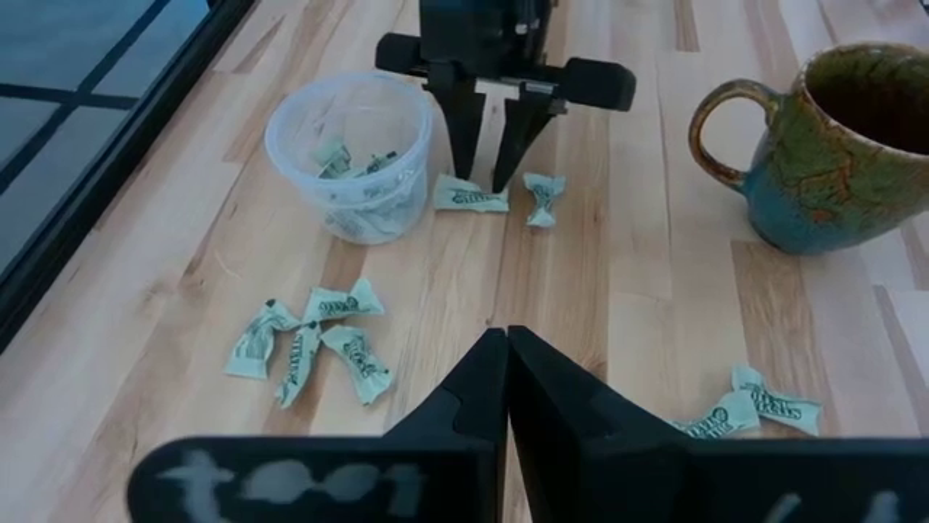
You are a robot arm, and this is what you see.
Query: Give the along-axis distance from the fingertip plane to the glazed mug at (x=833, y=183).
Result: Around 16.6 cm to go.
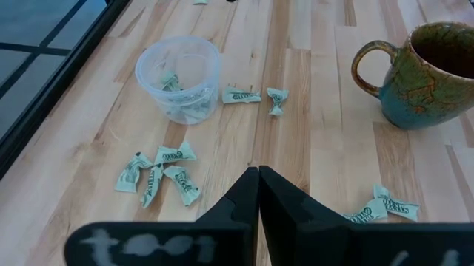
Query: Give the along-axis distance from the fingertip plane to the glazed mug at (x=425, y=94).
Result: Around 16.6 cm to go.
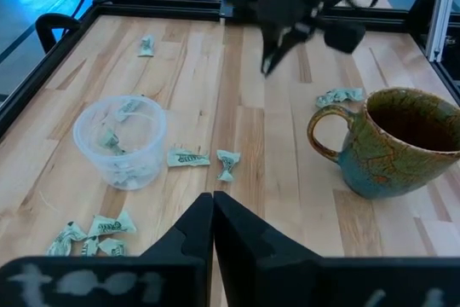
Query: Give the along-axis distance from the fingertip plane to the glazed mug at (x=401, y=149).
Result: Around 15.2 cm to go.
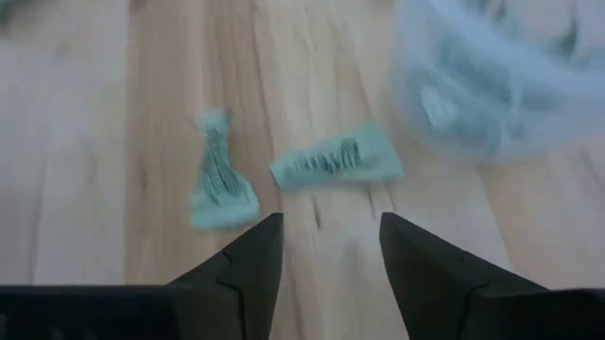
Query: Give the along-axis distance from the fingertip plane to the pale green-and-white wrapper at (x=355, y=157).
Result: Around 4.2 cm to go.
